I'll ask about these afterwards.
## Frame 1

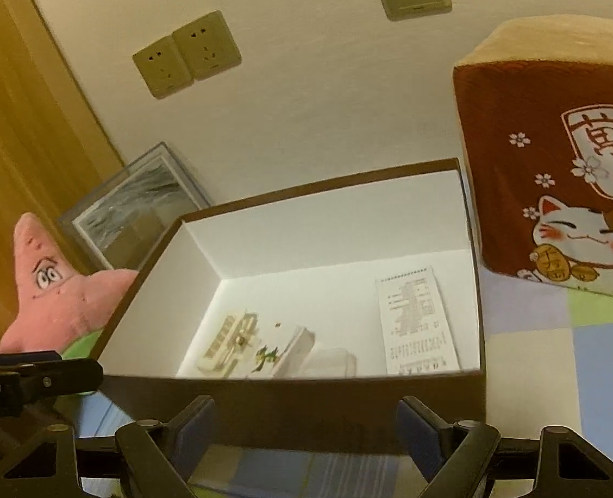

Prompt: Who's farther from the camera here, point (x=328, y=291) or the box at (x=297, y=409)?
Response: point (x=328, y=291)

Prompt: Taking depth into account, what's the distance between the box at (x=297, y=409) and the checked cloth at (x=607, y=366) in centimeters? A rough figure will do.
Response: 27

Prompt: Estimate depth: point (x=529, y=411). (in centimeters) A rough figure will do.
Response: 27

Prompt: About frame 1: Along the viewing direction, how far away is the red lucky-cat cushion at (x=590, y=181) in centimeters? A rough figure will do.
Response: 27

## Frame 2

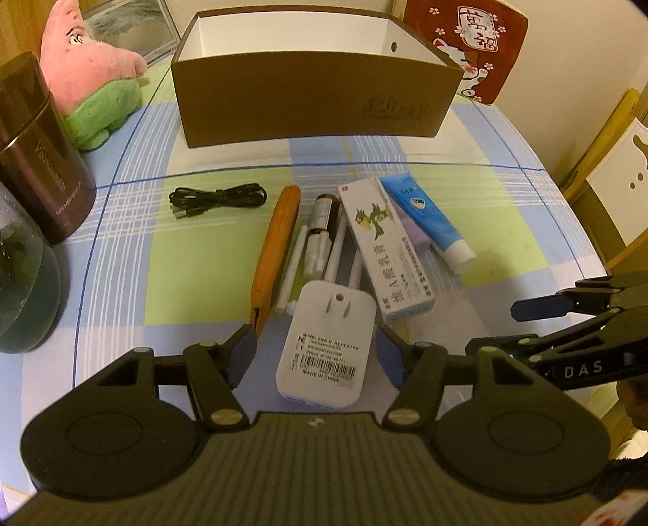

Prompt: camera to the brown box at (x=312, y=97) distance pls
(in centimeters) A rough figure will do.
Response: 31

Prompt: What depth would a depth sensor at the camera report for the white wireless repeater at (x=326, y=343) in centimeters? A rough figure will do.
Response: 20

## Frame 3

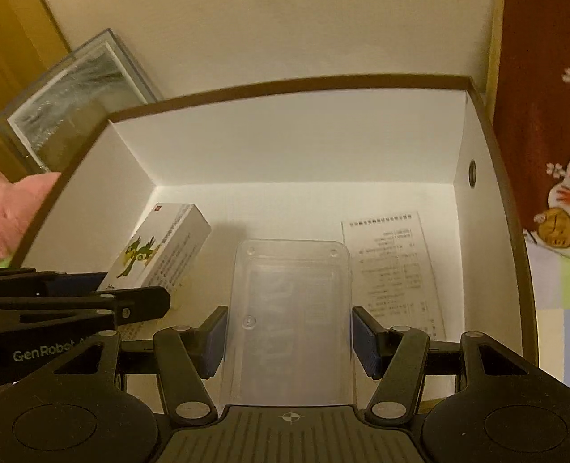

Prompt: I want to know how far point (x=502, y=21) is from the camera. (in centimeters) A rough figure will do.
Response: 13

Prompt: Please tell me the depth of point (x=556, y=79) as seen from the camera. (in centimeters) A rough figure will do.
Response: 13

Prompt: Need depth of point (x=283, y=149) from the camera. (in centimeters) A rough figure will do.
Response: 30

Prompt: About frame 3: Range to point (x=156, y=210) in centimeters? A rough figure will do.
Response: 22

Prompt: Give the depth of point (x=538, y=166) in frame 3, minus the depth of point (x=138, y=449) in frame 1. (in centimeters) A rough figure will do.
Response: 11

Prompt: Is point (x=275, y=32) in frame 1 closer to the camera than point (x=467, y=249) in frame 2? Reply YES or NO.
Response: NO

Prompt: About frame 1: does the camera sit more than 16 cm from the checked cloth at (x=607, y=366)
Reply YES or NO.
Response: YES

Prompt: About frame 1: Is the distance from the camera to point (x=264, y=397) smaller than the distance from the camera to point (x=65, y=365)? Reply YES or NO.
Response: NO

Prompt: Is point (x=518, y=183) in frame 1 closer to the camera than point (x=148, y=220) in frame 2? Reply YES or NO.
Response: NO

